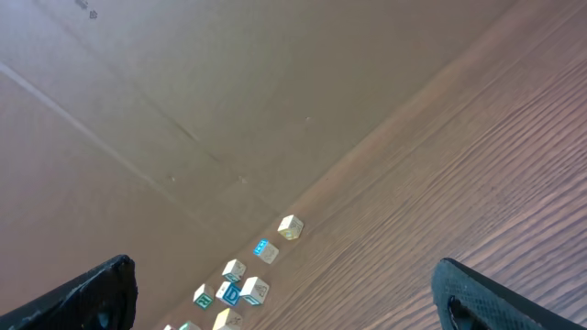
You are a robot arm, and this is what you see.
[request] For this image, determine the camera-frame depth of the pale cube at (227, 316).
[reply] Approx. 0.451 m
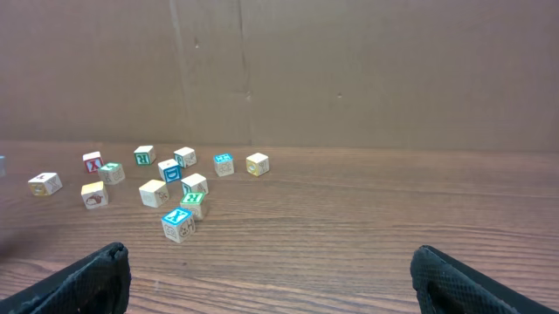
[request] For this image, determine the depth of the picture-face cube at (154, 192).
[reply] Approx. 0.433 m
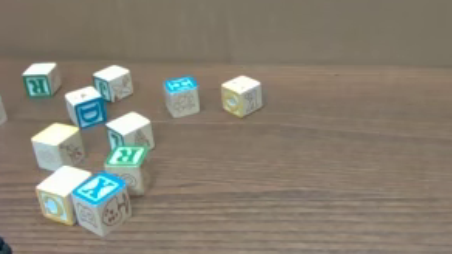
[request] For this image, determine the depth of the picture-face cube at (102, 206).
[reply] Approx. 0.361 m
